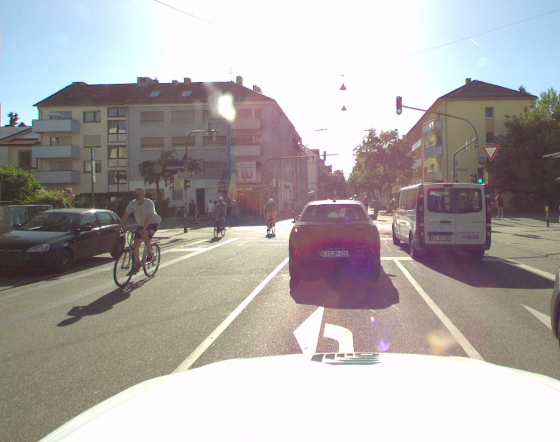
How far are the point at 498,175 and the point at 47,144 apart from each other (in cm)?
4796

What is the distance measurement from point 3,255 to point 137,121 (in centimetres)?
4051

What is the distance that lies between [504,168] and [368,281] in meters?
41.1

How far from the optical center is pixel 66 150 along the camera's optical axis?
47612 millimetres

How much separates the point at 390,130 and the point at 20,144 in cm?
4282

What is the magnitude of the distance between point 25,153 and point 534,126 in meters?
52.6

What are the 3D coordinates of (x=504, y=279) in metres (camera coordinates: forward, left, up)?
(7.42, -4.27, -1.10)

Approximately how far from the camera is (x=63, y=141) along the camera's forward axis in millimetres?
49362

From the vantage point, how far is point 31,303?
24.3 ft

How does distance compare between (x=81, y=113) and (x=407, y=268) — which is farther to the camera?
(x=81, y=113)

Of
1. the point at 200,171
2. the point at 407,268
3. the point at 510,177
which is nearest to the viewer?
the point at 407,268

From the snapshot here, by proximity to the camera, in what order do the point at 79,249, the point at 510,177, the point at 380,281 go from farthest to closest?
1. the point at 510,177
2. the point at 79,249
3. the point at 380,281

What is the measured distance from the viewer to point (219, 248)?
14.3 m

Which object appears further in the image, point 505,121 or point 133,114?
point 133,114

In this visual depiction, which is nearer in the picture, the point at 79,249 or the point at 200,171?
the point at 79,249

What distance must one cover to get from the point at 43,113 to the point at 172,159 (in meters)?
18.7

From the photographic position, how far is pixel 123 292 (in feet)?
25.4

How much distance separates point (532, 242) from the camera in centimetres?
1326

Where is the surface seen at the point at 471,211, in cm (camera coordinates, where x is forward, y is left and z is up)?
(946, -463, 23)

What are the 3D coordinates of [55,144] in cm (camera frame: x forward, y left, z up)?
(4950, 2408, 854)

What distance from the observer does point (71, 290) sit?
26.8 feet

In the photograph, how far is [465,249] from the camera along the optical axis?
398 inches

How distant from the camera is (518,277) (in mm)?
7643
